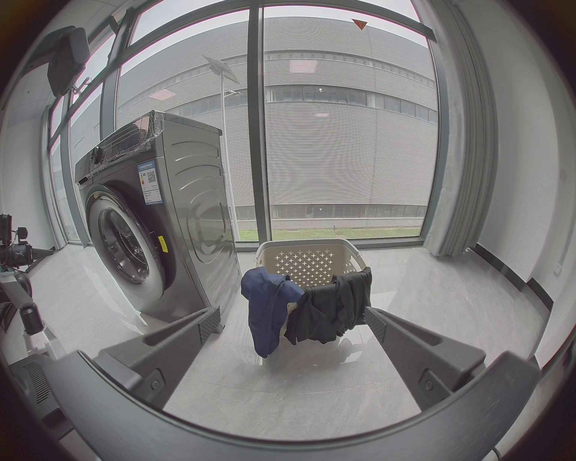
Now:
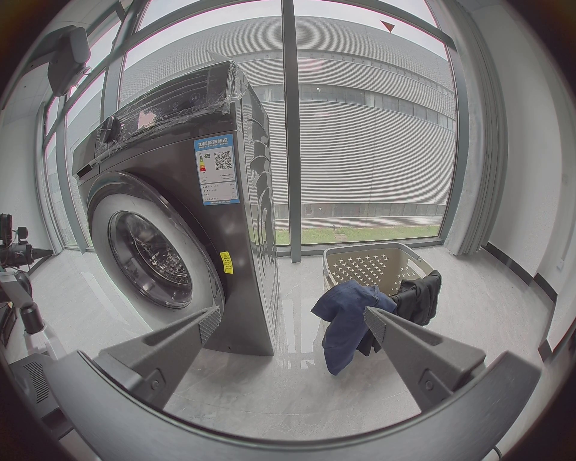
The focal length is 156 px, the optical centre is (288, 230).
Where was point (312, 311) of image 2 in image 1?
[242, 294]
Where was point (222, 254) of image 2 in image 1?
[159, 237]
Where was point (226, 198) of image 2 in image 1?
[155, 200]
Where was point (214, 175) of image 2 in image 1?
[148, 186]
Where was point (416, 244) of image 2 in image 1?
[393, 244]
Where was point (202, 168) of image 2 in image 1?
[143, 182]
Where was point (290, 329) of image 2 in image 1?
[241, 315]
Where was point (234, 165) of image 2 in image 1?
[157, 179]
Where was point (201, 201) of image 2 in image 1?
[144, 202]
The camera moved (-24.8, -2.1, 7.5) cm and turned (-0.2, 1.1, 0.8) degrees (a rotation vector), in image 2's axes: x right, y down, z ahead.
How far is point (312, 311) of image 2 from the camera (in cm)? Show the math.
Same point in image 1: (242, 294)
Lens distortion: too large to triangulate
Depth ≈ 45.2 cm
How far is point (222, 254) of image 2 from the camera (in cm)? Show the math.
Same point in image 1: (159, 237)
Lens distortion: too large to triangulate
Depth ≈ 29.0 cm
